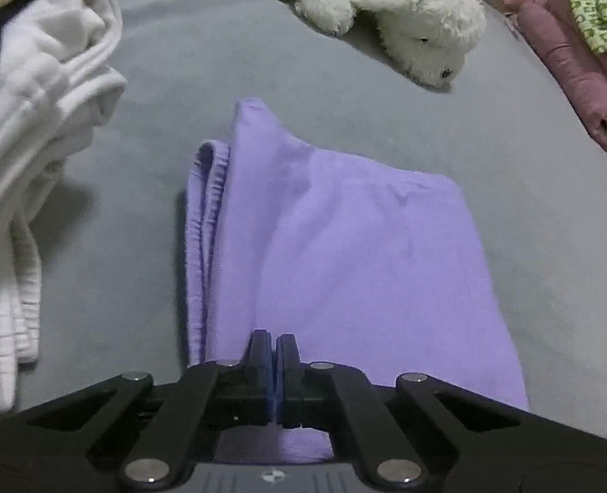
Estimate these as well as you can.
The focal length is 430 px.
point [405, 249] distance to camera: 8.2 in
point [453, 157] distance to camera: 14.3 in
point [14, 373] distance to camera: 4.4 in
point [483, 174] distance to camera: 14.8 in
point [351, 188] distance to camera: 8.3 in
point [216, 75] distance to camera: 10.6 in
